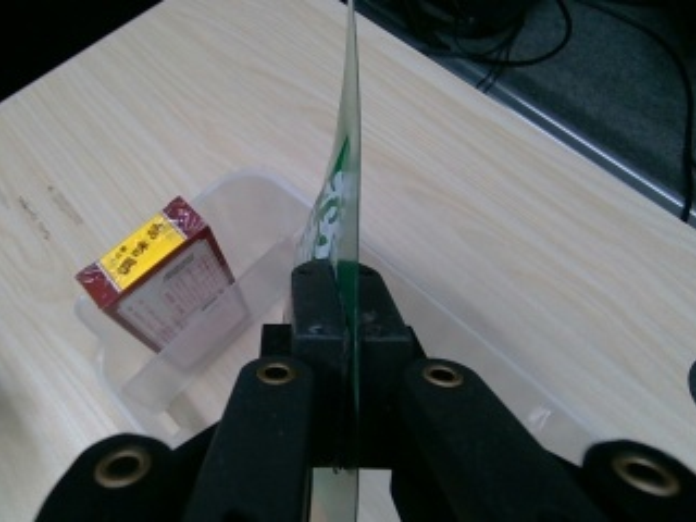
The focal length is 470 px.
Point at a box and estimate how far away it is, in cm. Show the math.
Position in the image: (157, 277)
Endpoints: (111, 317), (215, 238)
Span in pixels = √((215 - 111)² + (317 - 238)²) = 131 px
Actual span ≈ 5.8 cm
Distance = focal length × actual span / span in pixels = 470 × 5.8 / 131 = 20.8 cm
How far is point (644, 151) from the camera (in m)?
1.14
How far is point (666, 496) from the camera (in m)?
0.05
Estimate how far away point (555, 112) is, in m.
1.21
